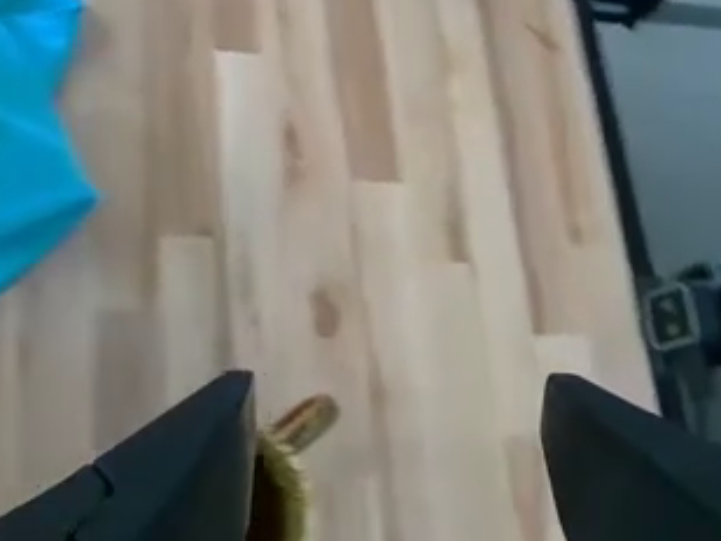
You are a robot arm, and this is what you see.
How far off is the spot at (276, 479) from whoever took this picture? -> about 38.5 cm
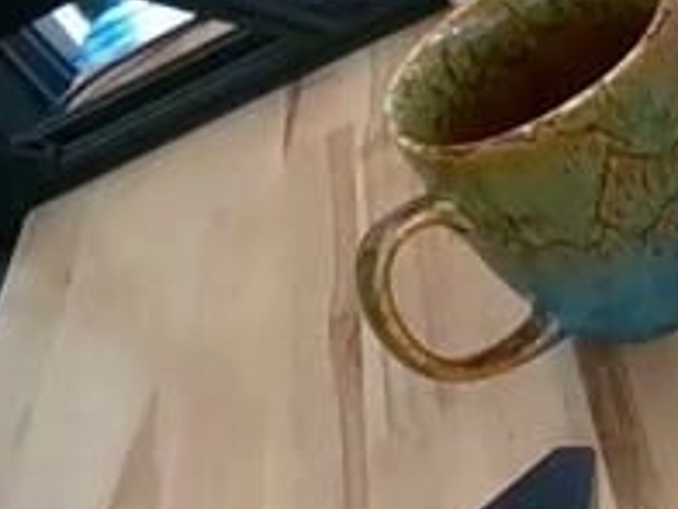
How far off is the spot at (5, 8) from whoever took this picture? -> about 104.1 cm
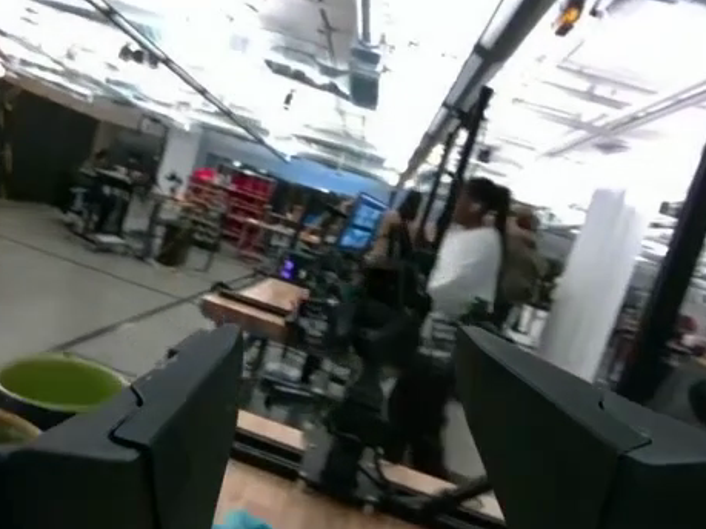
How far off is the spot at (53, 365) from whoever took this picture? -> about 33.2 cm
